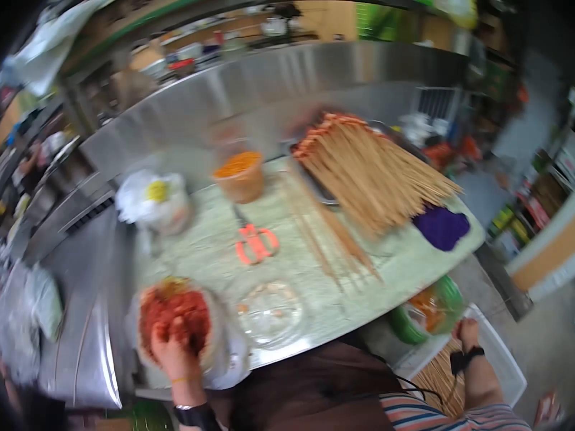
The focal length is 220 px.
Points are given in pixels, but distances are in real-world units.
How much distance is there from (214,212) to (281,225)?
0.670ft

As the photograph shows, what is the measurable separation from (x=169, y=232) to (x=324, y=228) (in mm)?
427

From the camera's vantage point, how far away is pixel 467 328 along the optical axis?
0.408 metres

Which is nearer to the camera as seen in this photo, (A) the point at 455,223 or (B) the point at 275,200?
(A) the point at 455,223

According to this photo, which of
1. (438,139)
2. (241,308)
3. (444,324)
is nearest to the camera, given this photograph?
(241,308)

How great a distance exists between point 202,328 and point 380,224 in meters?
0.422

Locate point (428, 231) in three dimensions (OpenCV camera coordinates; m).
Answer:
(0.339, 0.036, 0.455)

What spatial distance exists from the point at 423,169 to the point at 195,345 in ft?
2.304

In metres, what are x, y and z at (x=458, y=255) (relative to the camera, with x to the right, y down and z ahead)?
(0.418, 0.092, 0.417)

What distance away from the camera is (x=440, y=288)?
0.684 metres

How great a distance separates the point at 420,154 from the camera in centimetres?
58.8

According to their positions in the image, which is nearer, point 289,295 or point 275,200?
point 289,295

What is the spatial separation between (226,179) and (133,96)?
397 mm

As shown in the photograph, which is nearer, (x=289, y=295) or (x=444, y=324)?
(x=289, y=295)

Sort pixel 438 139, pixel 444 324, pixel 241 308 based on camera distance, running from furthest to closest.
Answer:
pixel 438 139
pixel 444 324
pixel 241 308

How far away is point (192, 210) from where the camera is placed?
0.613 meters

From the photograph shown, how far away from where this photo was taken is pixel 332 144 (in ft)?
1.906

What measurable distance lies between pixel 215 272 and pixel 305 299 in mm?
229

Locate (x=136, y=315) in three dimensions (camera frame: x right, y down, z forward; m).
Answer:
(-0.346, 0.218, 0.377)

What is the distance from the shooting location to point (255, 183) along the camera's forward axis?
57.6 cm

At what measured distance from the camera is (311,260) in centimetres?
47.7

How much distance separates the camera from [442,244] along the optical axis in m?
0.434

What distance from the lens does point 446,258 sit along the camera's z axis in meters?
0.422
